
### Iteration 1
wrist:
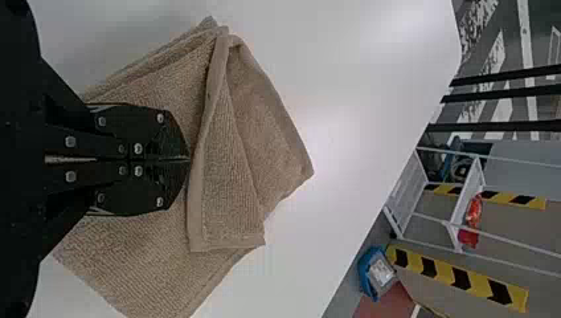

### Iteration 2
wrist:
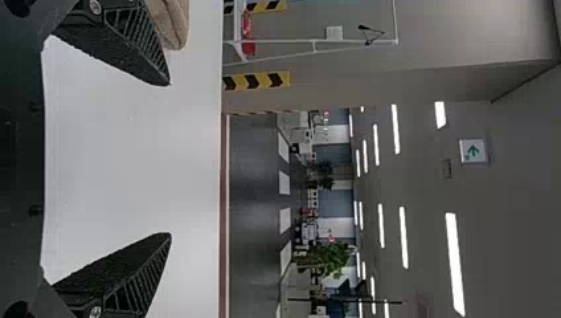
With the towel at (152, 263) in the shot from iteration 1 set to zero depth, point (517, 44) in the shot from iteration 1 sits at 3.85 metres.
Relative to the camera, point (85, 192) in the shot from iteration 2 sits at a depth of 0.28 metres.
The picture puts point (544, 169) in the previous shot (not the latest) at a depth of 1.86 metres.
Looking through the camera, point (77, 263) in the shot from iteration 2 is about 0.27 metres away.
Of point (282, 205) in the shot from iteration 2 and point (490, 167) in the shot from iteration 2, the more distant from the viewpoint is point (282, 205) in the shot from iteration 2.
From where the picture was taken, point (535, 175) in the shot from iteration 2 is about 2.27 metres away.
